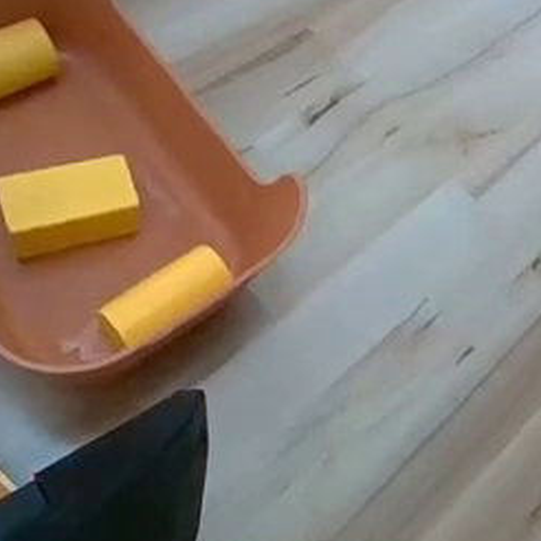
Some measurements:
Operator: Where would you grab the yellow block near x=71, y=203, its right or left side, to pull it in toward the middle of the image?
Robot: right
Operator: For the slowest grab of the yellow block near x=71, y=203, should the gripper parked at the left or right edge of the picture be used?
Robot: right
